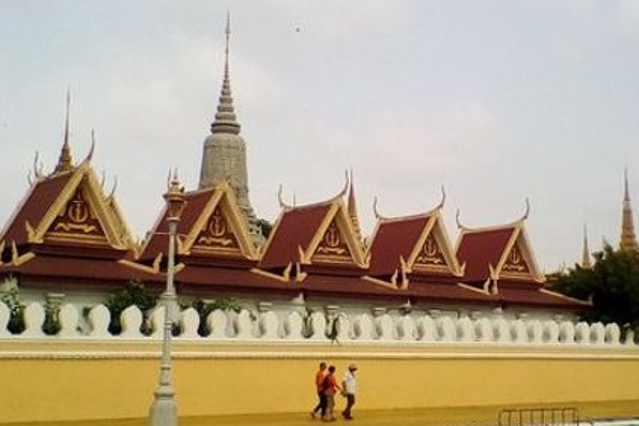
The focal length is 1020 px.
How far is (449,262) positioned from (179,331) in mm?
14062

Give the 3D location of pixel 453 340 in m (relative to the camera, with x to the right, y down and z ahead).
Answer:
(3.97, 3.78, 29.82)

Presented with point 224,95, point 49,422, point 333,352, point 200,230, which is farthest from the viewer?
point 224,95

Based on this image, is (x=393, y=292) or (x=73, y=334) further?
(x=393, y=292)

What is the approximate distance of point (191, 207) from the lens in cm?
3433

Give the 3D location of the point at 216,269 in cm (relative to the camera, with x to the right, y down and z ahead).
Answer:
(-318, 178, 3243)

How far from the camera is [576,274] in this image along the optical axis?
3964 centimetres

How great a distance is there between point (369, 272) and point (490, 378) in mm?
8164

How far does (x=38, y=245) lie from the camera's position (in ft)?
96.5

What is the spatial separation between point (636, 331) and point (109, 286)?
18.3 metres

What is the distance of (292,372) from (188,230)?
7.98m

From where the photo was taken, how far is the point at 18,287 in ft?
92.9

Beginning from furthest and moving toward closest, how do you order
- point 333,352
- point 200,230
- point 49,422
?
1. point 200,230
2. point 333,352
3. point 49,422

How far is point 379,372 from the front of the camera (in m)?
28.2

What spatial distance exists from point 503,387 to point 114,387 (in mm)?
12238

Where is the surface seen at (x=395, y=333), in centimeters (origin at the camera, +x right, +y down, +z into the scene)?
(214, 341, 2878)

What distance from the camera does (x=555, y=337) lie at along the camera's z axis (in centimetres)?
3224

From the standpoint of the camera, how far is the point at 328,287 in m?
32.9

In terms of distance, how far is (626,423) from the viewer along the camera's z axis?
1005 inches

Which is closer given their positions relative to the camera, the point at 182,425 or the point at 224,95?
the point at 182,425

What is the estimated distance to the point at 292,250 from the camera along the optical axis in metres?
35.2

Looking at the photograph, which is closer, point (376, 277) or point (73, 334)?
point (73, 334)

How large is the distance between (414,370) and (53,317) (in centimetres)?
982
